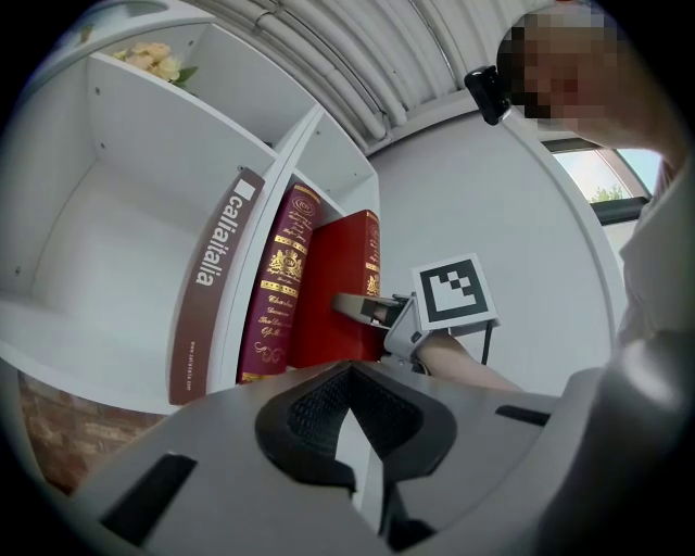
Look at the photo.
Measured point to point, the surface at (x=273, y=316) and the surface at (x=287, y=381) are 10 centimetres apart.
Measured point to point, the surface at (x=352, y=354) and the surface at (x=321, y=127) are 56 centimetres apart.
Measured point to point, the surface at (x=243, y=164) and the surface at (x=427, y=149) are 116 centimetres apart.
From the lens, the surface at (x=427, y=149) is about 85 centimetres away.
